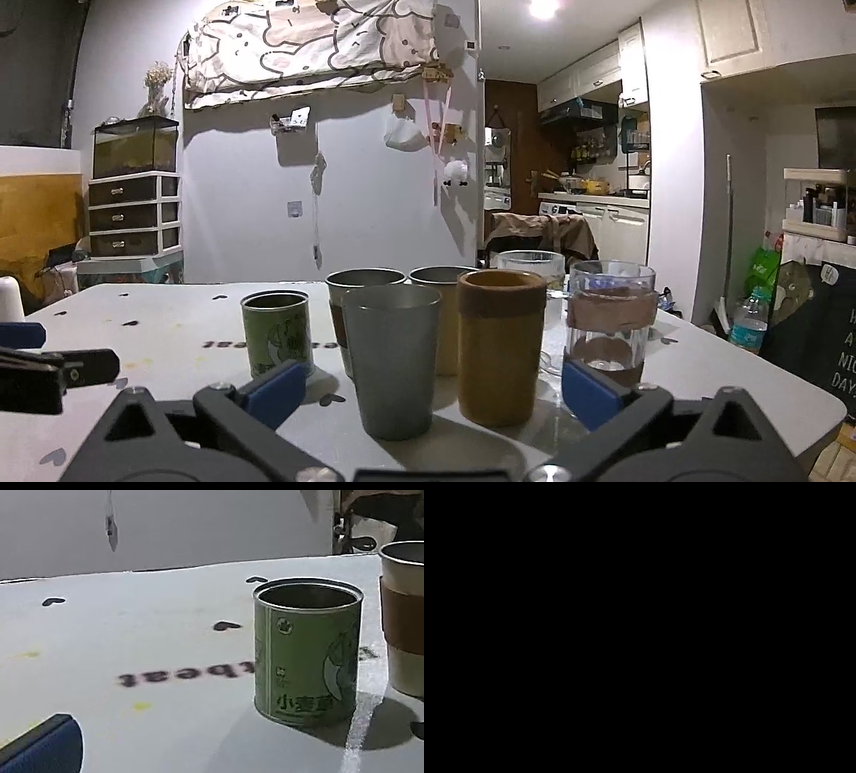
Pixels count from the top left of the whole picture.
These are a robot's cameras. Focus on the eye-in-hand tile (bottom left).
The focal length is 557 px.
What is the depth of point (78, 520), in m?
1.25
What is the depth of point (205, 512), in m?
1.33
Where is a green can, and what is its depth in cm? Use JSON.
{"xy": [306, 654], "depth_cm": 33.8}
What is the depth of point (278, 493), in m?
1.37
